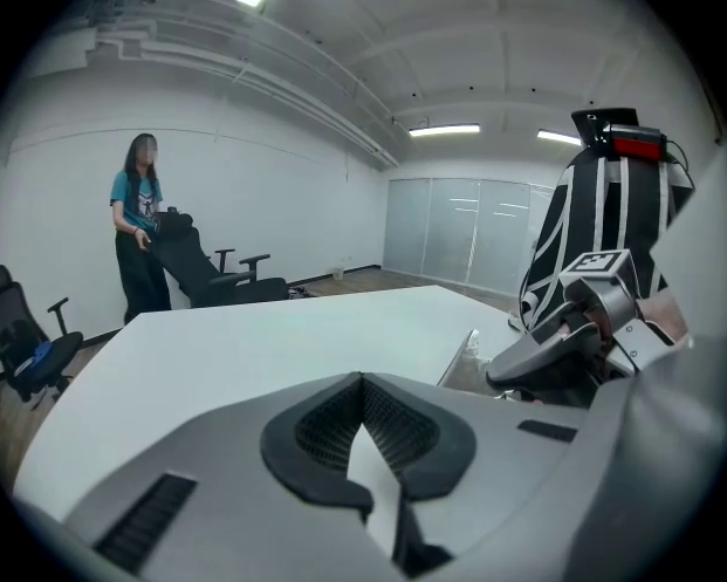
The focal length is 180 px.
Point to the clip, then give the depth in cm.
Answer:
(467, 356), 17.7 cm

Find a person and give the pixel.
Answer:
(138, 226)

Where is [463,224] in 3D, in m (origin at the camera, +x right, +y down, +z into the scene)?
(2.129, -1.423, 3.372)

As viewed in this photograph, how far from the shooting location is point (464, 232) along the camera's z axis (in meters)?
3.402

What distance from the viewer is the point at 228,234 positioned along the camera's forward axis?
1.770 m

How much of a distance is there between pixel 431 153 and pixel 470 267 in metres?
2.718

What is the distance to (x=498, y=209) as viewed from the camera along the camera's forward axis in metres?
2.895

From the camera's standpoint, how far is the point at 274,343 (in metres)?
0.250

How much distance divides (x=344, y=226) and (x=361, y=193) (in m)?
0.899

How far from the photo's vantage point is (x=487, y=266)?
3299 mm

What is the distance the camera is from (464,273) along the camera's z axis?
11.869 feet

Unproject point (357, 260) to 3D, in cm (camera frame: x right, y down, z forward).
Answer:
(-13.7, -71.8, 410.8)

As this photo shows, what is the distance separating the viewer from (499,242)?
3.052 metres

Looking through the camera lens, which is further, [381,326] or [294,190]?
[294,190]

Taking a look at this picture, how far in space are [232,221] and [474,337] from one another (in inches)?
98.02

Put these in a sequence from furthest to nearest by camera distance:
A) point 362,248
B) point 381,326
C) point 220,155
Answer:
point 362,248, point 220,155, point 381,326

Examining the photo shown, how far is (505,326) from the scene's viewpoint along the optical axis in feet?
1.185

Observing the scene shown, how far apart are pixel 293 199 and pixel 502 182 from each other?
3951 millimetres

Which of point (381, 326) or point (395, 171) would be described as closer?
point (381, 326)
